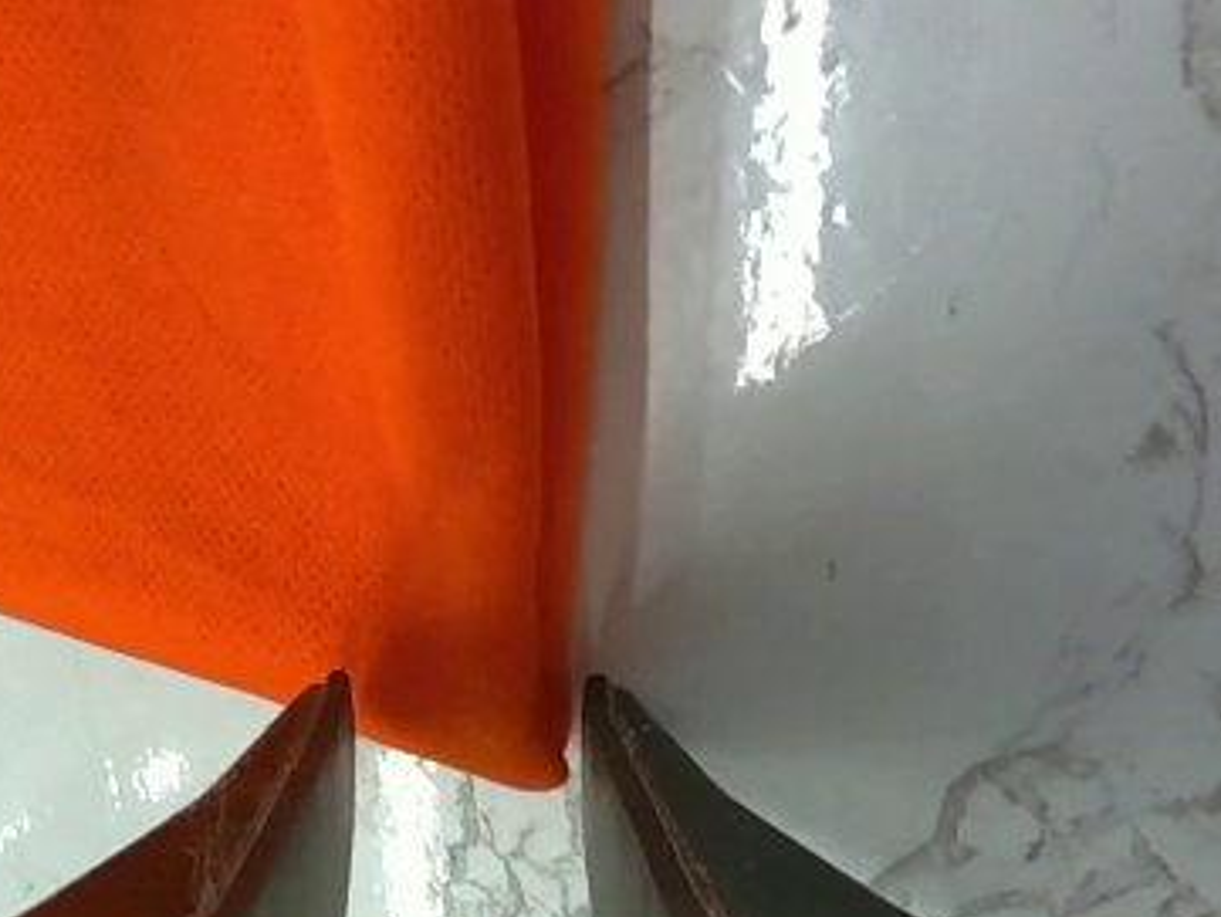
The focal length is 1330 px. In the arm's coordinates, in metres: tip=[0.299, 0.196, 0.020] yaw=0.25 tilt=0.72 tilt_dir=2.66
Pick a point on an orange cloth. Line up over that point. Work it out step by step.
Orange cloth: at (21, 157)
Going straight down, the gripper lands at: (497, 694)
Error right in the picture ≈ -0.069 m
Error up in the picture ≈ 0.056 m
Picture right, in the arm's axes = (cos(yaw), sin(yaw)) = (cos(0.25), sin(0.25)) = (0.969, 0.247)
Picture up, in the arm's axes = (-sin(yaw), cos(yaw)) = (-0.247, 0.969)
Move = error right × picture right + error up × picture up = -0.069 × (0.969, 0.247) + 0.056 × (-0.247, 0.969) = (-0.081, 0.037) m
New position = tip + move = (0.299, 0.196) + (-0.081, 0.037) = (0.218, 0.233) m
Distance to move = √((-0.081)² + 0.037²) = 0.089 m
Lined up to begin with (within 0.02 m)? 0.089 ≥ 0.02, so no
